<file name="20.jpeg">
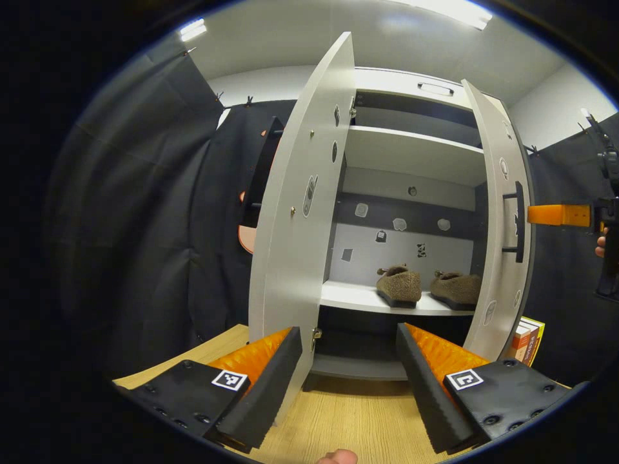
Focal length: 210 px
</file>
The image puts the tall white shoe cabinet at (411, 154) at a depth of 0.490 m.
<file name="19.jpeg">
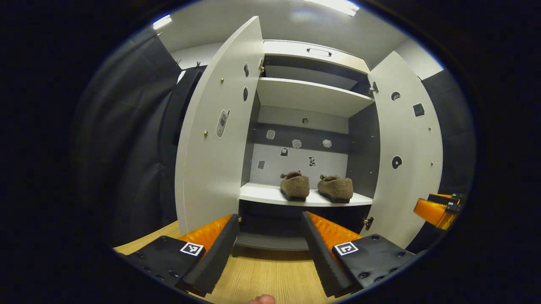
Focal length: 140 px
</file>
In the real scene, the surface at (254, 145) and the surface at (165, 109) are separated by 0.763 m, point to point.
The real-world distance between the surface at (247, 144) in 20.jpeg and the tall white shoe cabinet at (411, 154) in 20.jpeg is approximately 0.862 m.
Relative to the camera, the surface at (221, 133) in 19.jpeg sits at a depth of 0.209 m.
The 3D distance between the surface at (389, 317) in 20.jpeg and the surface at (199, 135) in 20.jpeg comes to 1.260 m.
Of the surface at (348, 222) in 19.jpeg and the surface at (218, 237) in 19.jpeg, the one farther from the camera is the surface at (348, 222) in 19.jpeg.
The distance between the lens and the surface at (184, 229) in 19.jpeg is 0.117 m.
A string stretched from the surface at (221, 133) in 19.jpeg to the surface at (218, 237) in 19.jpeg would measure 0.172 m.
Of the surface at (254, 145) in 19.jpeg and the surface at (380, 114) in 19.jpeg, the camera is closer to the surface at (380, 114) in 19.jpeg.
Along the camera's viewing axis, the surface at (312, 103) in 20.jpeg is 0.181 m out.
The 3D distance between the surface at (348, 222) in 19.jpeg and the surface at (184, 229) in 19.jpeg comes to 0.641 m.
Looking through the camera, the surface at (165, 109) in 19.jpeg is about 0.727 m away.
